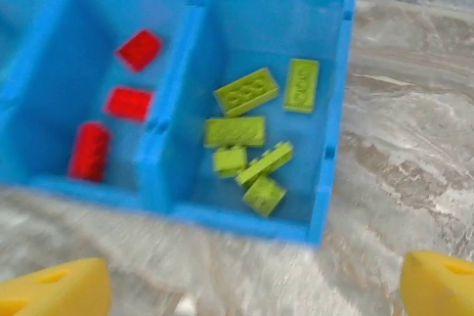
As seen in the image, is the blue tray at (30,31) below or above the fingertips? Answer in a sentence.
The blue tray at (30,31) appears above the fingertips in the image.
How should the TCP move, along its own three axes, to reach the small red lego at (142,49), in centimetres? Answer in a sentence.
Shift 13.3 centimetres to the left, 4.1 centimetres down and 39.7 centimetres forward.
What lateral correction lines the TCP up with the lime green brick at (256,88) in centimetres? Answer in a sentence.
The lateral move that lines the hand up with the lime green brick at (256,88) is 0.7 centimetres to the right.
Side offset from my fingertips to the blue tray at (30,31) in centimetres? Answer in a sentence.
Seen from the wrist camera, the blue tray is offset from the fingertips by 22.3 centimetres to the left.
